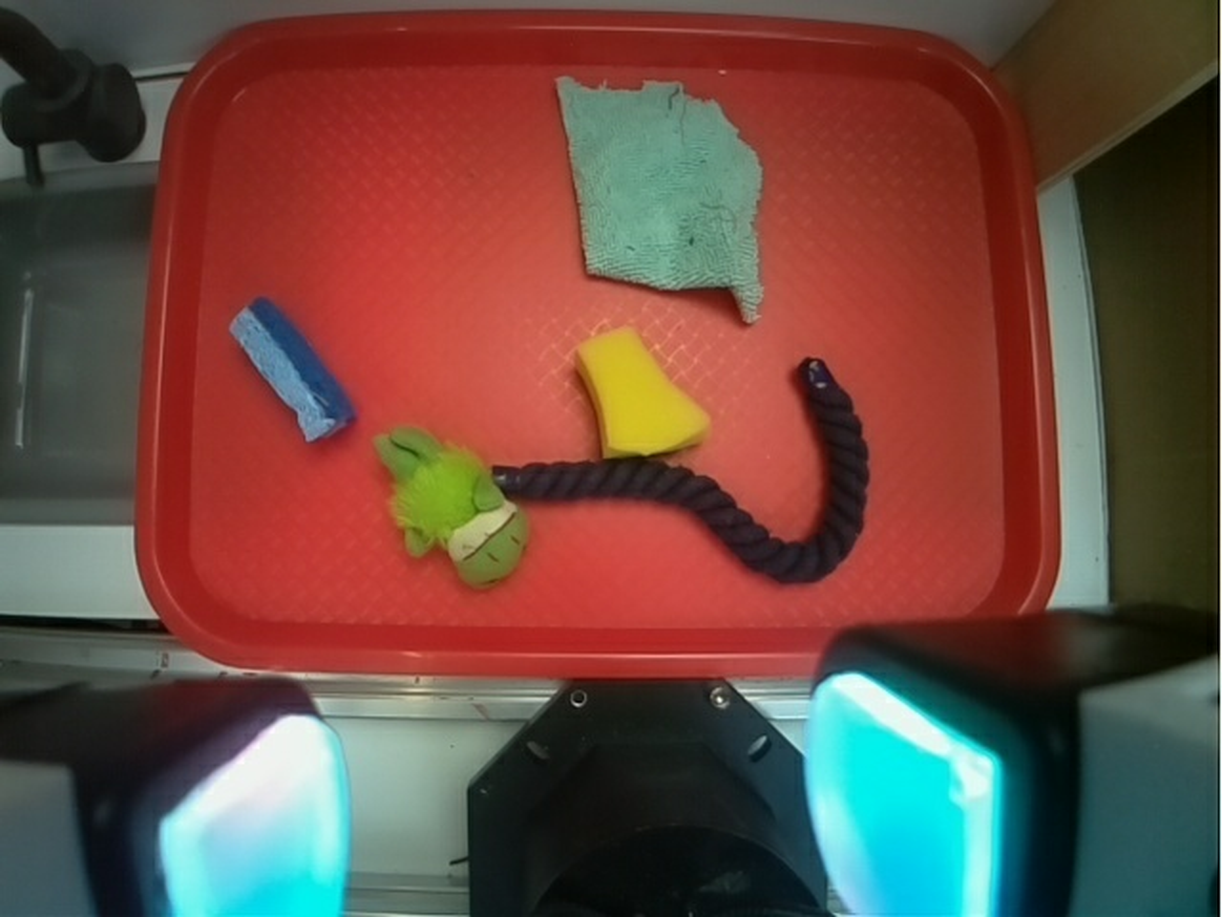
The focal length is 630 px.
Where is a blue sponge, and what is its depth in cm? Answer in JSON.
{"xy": [293, 367], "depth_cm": 25.0}
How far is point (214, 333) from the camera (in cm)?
27.9
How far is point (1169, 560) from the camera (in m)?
0.250
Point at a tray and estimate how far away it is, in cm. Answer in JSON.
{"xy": [571, 631], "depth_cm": 26.5}
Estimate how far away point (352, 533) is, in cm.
27.0
